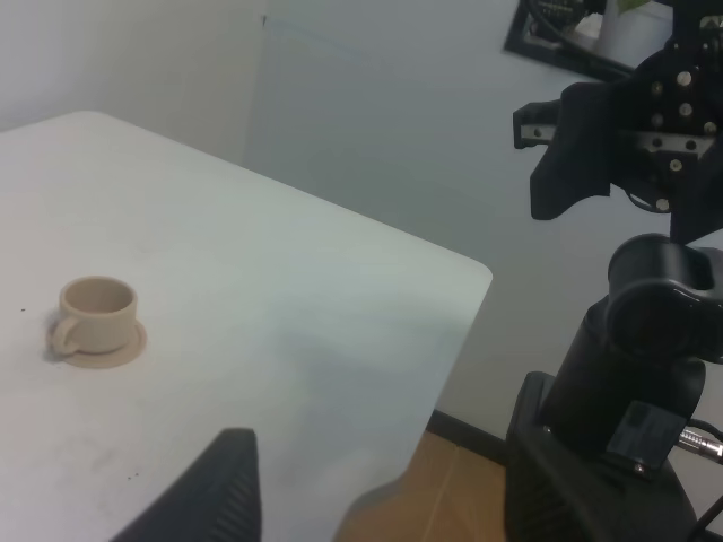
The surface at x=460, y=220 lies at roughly 121.1 centimetres from the camera.
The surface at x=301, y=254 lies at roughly 69.5 centimetres from the camera.
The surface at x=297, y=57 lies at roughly 114.9 centimetres from the camera.
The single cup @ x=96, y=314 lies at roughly 47.3 centimetres from the camera.
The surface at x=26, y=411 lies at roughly 44.1 centimetres from the camera.
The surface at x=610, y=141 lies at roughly 36.0 centimetres from the camera.
